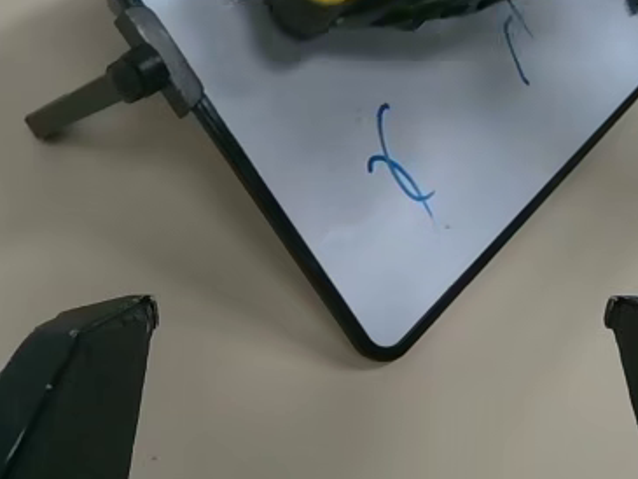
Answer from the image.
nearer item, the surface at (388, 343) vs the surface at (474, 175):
surface at (388, 343)
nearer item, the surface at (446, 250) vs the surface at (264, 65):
surface at (264, 65)
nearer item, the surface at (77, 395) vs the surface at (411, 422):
surface at (77, 395)
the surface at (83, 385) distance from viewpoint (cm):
7.3
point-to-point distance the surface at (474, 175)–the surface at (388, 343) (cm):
6.6
